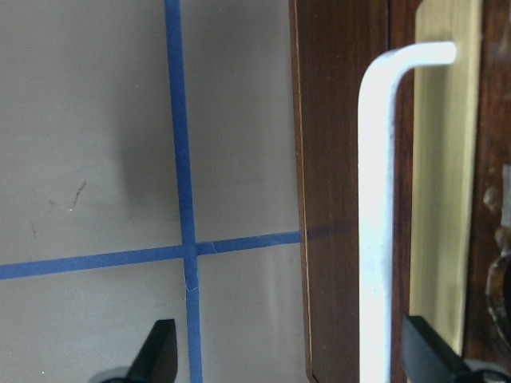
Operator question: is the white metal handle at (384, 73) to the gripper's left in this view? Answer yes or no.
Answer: No.
